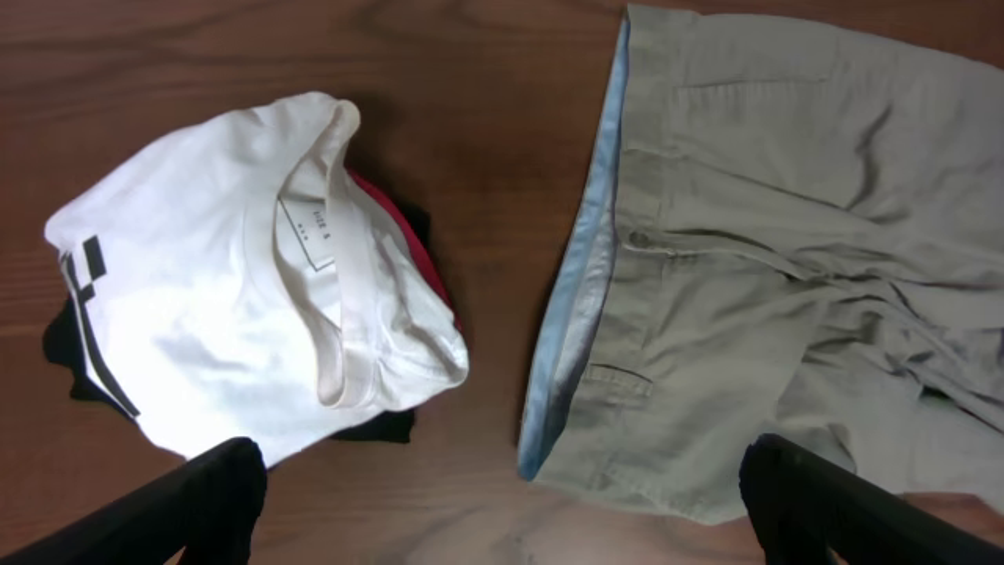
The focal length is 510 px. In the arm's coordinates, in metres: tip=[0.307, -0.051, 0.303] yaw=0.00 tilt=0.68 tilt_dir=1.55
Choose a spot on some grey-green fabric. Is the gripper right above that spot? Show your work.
Grey-green fabric: pixel (803, 316)
Spot straight below the gripper: (496, 414)
Gap right in the picture ≈ 0.252 m
Gap up in the picture ≈ 0.080 m
Picture right, in the arm's axes = (cos(yaw), sin(yaw)) = (cos(0.00), sin(0.00)) = (1.000, 0.000)
Picture up, in the arm's axes = (-sin(yaw), cos(yaw)) = (0.000, 1.000)
Move = gap right * picture right + gap up * picture up = 0.252 * (1.000, 0.000) + 0.080 * (0.000, 1.000) = (0.252, 0.080) m
Target = tip + move = (0.307, -0.051) + (0.252, 0.080) = (0.559, 0.029) m
Distance to move = sqrt(0.252^2 + 0.080^2) = 0.264 m
Lined up (within 0.02 m)? 0.264 >= 0.02, so no
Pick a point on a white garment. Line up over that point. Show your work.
White garment: pixel (259, 346)
Spot straight below the gripper: (496, 414)
Gap right in the picture ≈ -0.134 m
Gap up in the picture ≈ 0.038 m
Picture right, in the arm's axes = (cos(yaw), sin(yaw)) = (cos(0.00), sin(0.00)) = (1.000, 0.000)
Picture up, in the arm's axes = (-sin(yaw), cos(yaw)) = (0.000, 1.000)
Move = gap right * picture right + gap up * picture up = -0.134 * (1.000, 0.000) + 0.038 * (0.000, 1.000) = (-0.134, 0.038) m
Target = tip + move = (0.307, -0.051) + (-0.134, 0.038) = (0.173, -0.013) m
Distance to move = sqrt((-0.134)^2 + 0.038^2) = 0.139 m
Lined up before moving (within 0.02 m)? 0.139 >= 0.02, so no
